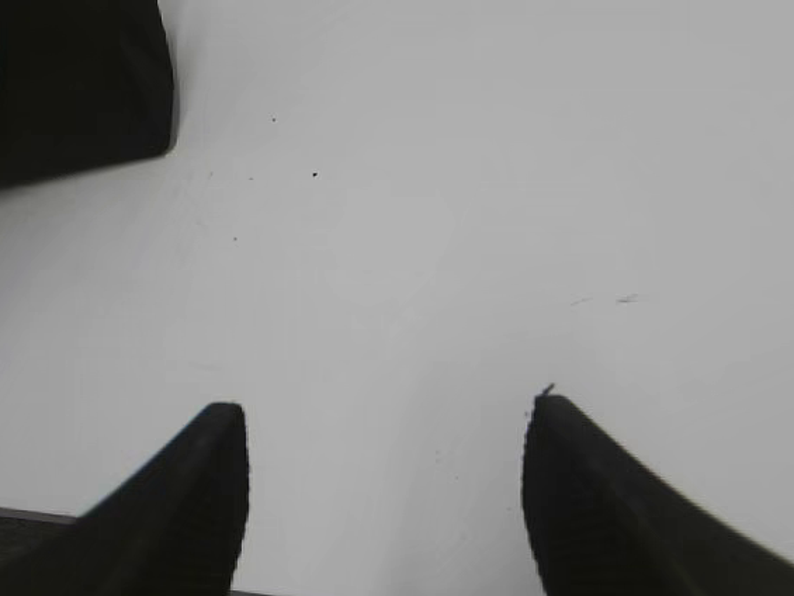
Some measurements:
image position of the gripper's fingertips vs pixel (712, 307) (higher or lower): lower
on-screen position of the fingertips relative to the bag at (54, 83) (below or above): below
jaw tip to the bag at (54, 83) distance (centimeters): 41
